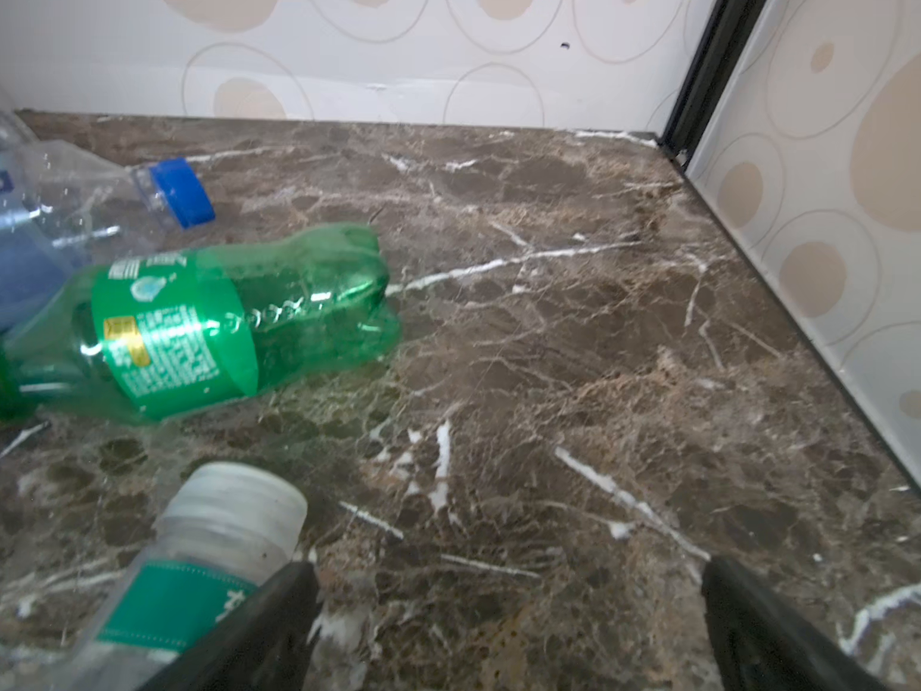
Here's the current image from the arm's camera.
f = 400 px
Operator: Of two statements, 'the green bottle at pixel (171, 333) is left of the centre' and 'the green bottle at pixel (171, 333) is right of the centre', which is false, the first or the second?
[A] the second
[B] the first
Robot: [A]
Operator: Rejecting the object shown higher in the frame, which of the green bottle at pixel (171, 333) or the blue cap at pixel (174, 177) would be chosen?
[A] the green bottle
[B] the blue cap
Robot: [A]
Operator: Of the green bottle at pixel (171, 333) and the blue cap at pixel (174, 177), is the green bottle at pixel (171, 333) the one that isn't nearer the camera?
[A] yes
[B] no
Robot: [B]
